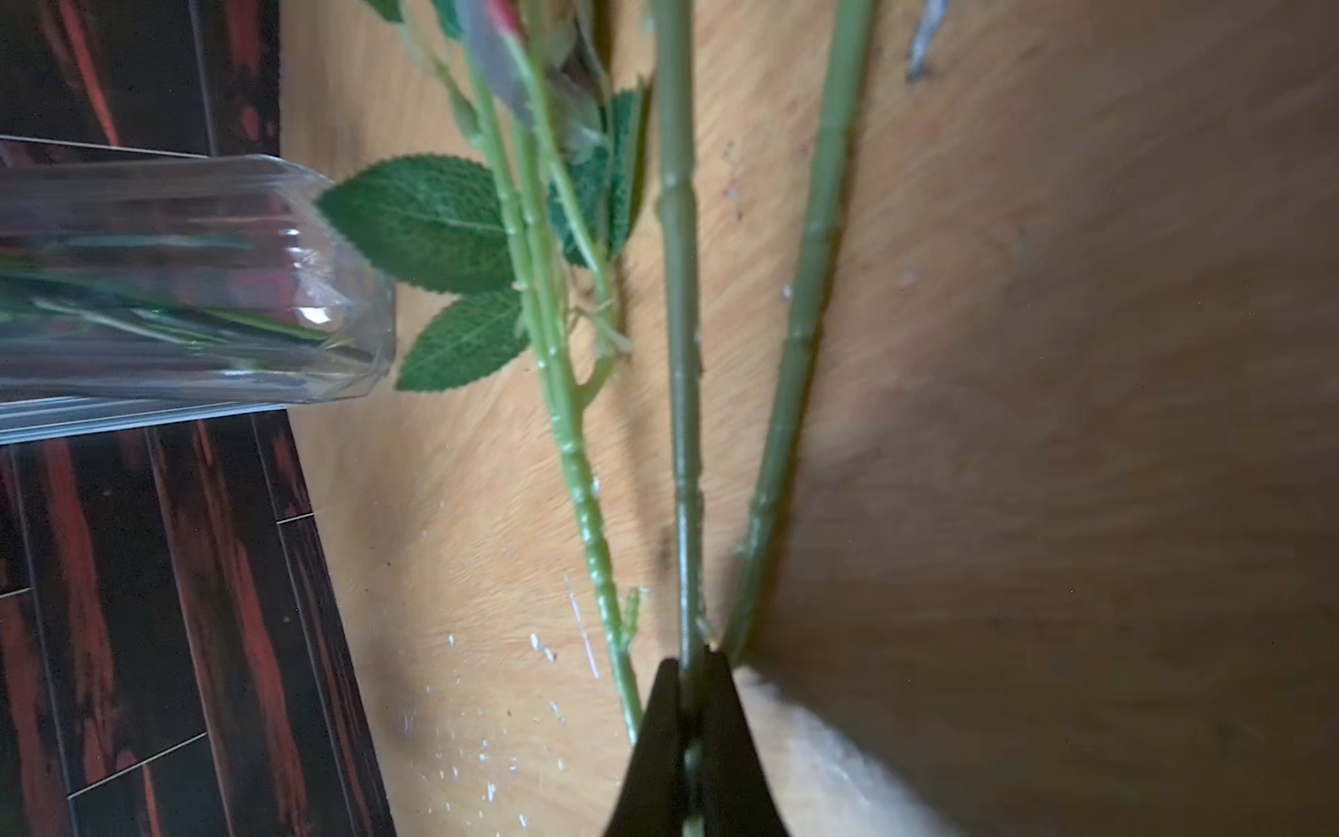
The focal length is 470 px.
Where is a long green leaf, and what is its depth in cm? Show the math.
Position in the image: (415, 213)
Endpoints: (406, 157), (419, 286)
Span in the image = √((419 − 406)² + (286 − 157)²) = 130 px
Real span ≈ 2.6 cm
Depth = focal length × real span ÷ span in the image = 470 × 2.6 ÷ 130 = 9.4 cm
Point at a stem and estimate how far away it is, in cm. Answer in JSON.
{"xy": [853, 30], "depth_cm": 6.2}
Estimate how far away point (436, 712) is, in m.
0.323
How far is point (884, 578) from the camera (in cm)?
7.3
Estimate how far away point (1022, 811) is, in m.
0.065
